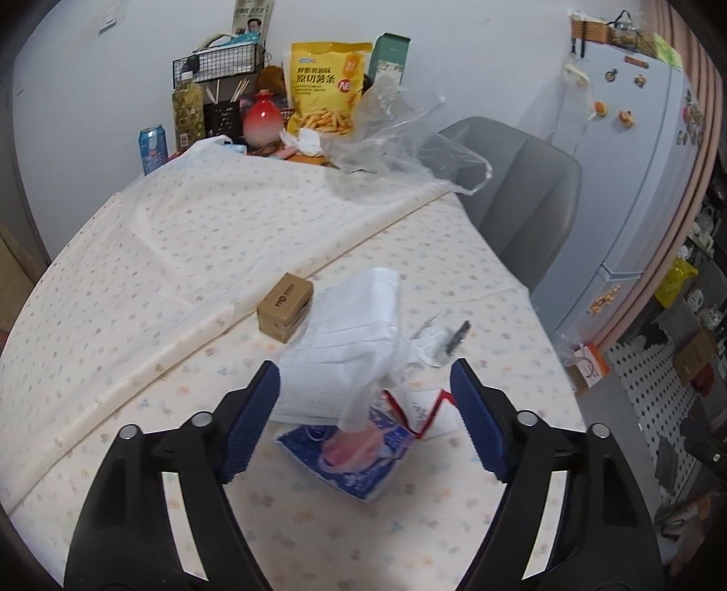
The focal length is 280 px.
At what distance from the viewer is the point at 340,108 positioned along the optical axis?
583mm

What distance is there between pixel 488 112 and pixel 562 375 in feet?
3.268

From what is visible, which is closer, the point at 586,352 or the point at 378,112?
the point at 378,112

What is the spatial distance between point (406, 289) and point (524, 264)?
441mm

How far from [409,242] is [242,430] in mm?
305

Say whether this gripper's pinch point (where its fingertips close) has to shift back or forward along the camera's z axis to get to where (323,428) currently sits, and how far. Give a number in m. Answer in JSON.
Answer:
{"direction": "forward", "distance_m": 0.024}

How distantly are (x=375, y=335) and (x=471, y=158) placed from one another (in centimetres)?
39.4

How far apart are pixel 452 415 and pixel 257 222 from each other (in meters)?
0.307

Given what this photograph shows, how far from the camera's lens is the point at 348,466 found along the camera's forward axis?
0.455 feet

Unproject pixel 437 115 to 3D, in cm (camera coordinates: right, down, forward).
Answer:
(25.9, -61.4, 81.5)

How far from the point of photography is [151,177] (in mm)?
347

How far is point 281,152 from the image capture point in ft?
1.760

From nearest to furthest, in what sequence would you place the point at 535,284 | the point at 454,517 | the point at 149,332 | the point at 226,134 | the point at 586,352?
the point at 454,517 < the point at 149,332 < the point at 535,284 < the point at 226,134 < the point at 586,352

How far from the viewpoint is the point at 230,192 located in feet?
1.209

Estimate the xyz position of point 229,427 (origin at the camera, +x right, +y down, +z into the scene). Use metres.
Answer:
(-0.038, 0.039, 0.067)

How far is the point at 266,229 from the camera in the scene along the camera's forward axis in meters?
0.325

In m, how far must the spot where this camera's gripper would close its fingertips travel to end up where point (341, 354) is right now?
0.031

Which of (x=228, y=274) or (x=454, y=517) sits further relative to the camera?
(x=228, y=274)

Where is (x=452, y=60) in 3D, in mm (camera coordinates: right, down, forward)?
(304, -783, 671)

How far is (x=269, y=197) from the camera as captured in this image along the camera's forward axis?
384mm

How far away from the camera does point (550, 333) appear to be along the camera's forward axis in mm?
1010

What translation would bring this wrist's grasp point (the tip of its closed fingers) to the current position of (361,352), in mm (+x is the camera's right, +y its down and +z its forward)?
(-1, -1, 21)

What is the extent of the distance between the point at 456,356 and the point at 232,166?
0.406 metres

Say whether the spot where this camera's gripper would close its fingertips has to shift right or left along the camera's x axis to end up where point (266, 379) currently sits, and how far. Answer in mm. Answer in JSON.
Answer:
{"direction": "left", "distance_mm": 35}

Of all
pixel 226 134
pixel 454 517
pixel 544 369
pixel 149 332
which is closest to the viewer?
pixel 454 517

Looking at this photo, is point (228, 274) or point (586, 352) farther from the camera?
point (586, 352)

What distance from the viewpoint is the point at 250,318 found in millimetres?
226
